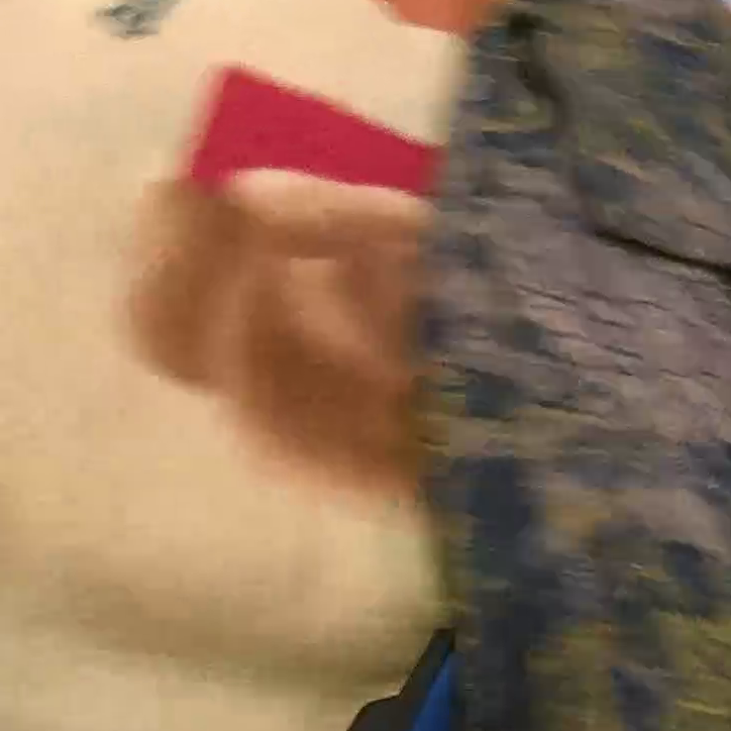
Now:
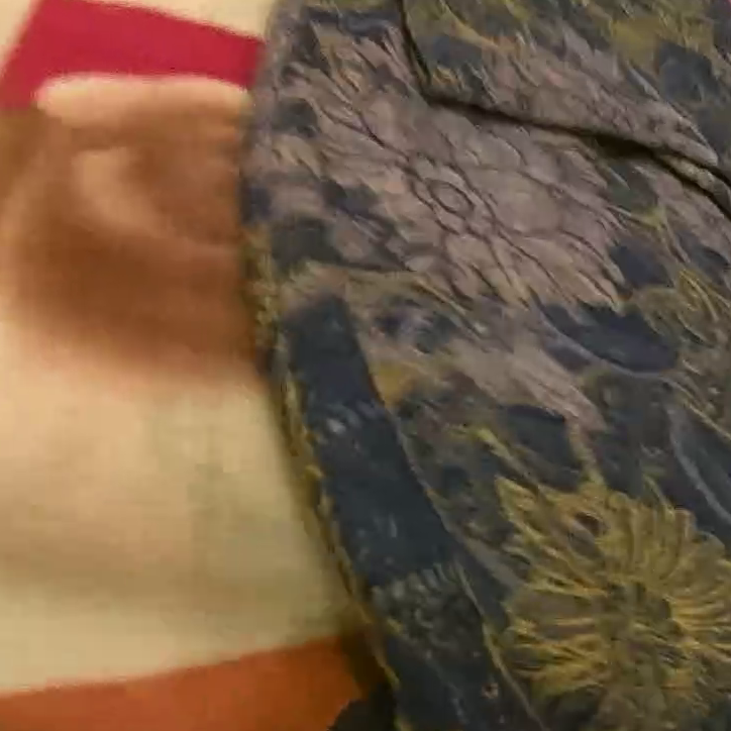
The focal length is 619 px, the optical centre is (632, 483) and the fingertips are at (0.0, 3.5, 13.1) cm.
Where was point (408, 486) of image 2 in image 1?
[585, 616]
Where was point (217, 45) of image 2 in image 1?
[396, 152]
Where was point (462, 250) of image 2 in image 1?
[626, 390]
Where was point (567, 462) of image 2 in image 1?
[715, 596]
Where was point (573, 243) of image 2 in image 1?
[715, 383]
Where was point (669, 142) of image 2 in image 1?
out of view
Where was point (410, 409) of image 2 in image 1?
[593, 547]
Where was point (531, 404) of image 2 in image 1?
[685, 542]
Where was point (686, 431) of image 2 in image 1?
out of view
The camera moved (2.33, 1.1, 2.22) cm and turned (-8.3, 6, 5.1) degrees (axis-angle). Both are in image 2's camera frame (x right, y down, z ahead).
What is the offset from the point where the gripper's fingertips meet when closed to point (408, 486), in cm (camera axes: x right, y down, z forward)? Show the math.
Same point in image 1: (585, 616)
Lens distortion: too large to triangulate
Estimated depth ≈ 11.7 cm
Right of the camera ≈ -4.4 cm
Down from the camera ≈ 0.0 cm
Offset = (right, down, depth) - fingertips = (-4.4, 0.0, 11.7) - (0.0, 3.5, 13.1) = (-4.4, -3.5, -1.4) cm
Is that point where the fingertips would close? no
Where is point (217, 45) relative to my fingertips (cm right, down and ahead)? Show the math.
Same point in image 1: (396, 152)
Lens distortion: too large to triangulate
Estimated depth ≈ 11.5 cm
Right of the camera ≈ -12.1 cm
Down from the camera ≈ -12.8 cm
Offset = (right, down, depth) - fingertips = (-12.1, -12.8, 11.5) - (0.0, 3.5, 13.1) = (-12.1, -16.3, -1.6) cm
Is that point where the fingertips would close? no
